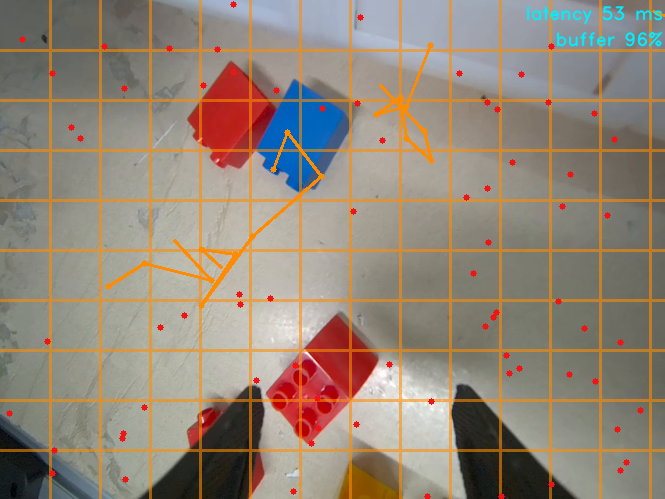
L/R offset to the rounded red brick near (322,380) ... left 0.6 inches
